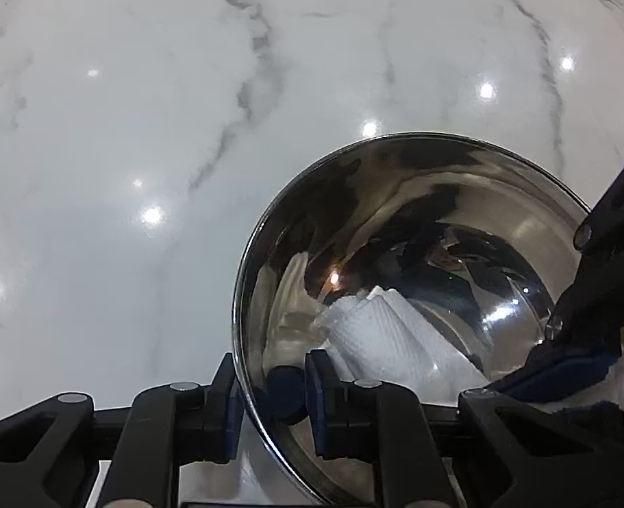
Input: Which is the closer of the two, the point at <64, 463> or the point at <571, 109>?
Output: The point at <64, 463>
Input: I'm wondering how far the point at <571, 109> is from the point at <40, 209>.
Output: 0.311m
Input: The point at <427, 90> — depth?
Output: 0.279m
Input: Of the point at <177, 330> and the point at <554, 216>, which sits deeper in the scene?
Output: The point at <177, 330>
Input: I'm trying to tell which is farther from the camera, the point at <40, 209> or the point at <429, 471>.
Output: The point at <40, 209>
Input: Could you work out the distance between the point at <177, 330> and the point at <64, 463>?
Output: 0.128m
Input: Please determine how far apart the point at <429, 471> and the point at <427, 90> are.
Output: 0.248m
